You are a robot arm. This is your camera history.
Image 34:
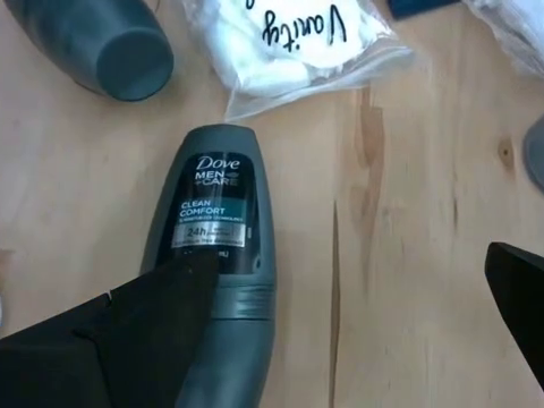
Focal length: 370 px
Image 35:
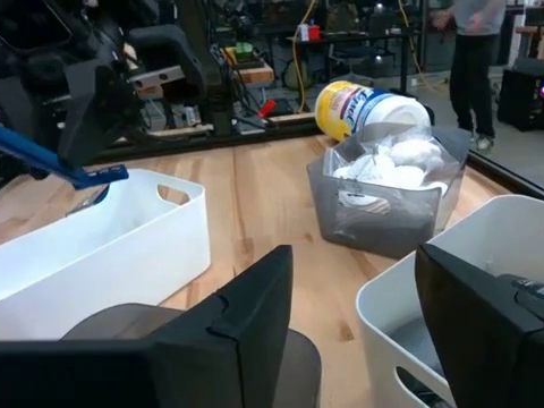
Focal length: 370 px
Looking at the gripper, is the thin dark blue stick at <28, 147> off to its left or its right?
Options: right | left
left

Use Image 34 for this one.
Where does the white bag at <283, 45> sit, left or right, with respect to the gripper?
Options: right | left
left

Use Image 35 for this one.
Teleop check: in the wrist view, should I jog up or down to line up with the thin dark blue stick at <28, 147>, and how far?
Up by 0.012 m.

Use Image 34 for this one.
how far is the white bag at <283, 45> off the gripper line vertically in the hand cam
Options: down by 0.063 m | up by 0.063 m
up by 0.063 m

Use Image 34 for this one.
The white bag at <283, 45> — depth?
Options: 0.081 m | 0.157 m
0.157 m

